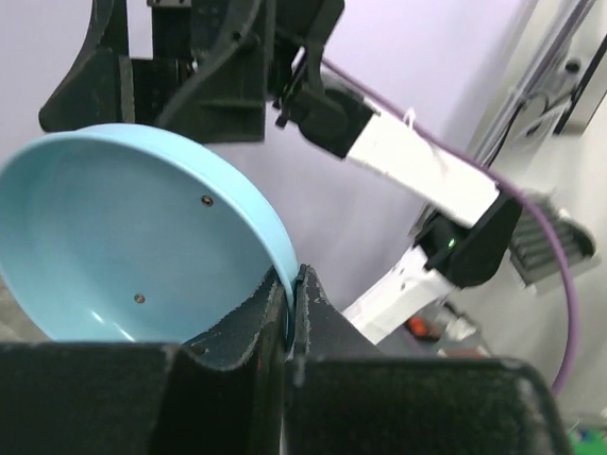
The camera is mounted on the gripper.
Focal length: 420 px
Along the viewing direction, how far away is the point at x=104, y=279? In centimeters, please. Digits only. 17.0
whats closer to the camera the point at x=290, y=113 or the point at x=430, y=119 point at x=290, y=113
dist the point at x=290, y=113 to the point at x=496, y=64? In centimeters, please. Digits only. 56.0
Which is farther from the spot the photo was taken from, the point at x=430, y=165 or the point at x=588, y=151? point at x=588, y=151
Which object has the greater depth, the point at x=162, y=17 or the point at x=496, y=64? point at x=496, y=64
